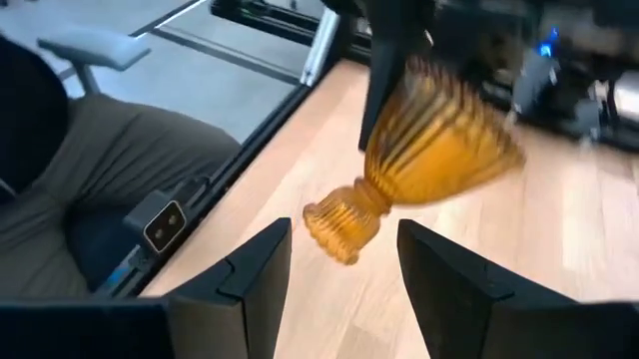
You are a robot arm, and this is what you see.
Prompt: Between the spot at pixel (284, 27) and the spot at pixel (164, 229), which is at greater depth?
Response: the spot at pixel (284, 27)

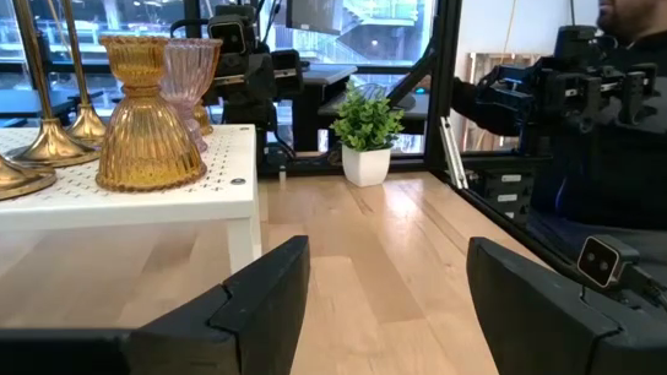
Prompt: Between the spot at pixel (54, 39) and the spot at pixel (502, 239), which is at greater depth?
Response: the spot at pixel (54, 39)

